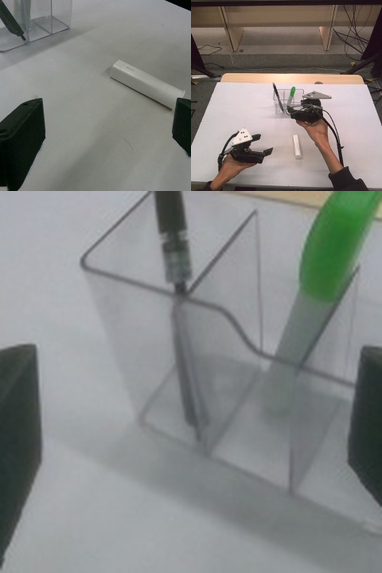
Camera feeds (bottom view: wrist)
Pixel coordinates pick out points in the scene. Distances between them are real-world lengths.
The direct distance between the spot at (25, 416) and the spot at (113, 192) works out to 358 mm.
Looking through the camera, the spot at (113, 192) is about 407 mm away.
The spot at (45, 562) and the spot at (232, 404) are 106 mm apart.
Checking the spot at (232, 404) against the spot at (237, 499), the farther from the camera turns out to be the spot at (237, 499).
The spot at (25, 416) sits 87 mm from the camera.
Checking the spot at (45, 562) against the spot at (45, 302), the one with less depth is the spot at (45, 562).
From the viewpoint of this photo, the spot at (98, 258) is 194 mm away.
